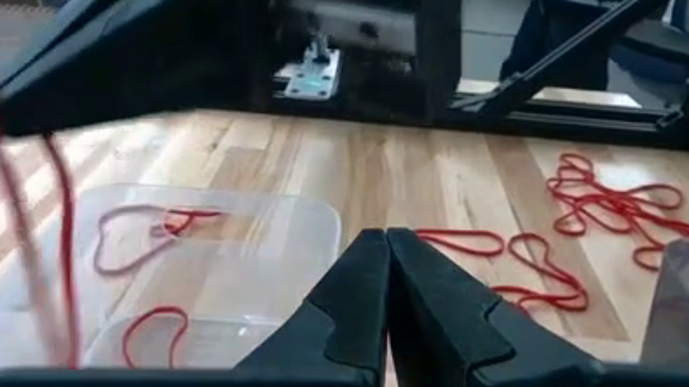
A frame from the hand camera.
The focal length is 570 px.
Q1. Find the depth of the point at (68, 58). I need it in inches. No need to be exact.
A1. I'd estimate 6 inches.

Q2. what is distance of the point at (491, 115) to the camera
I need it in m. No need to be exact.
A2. Looks like 0.61 meters.

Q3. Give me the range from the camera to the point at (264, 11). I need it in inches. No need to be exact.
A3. Somewhere near 7 inches.

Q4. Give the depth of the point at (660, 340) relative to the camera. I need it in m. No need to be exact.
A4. Depth: 0.29 meters.

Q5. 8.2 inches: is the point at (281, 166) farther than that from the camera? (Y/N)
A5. Y

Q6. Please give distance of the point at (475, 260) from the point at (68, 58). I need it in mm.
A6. Looks like 318 millimeters.

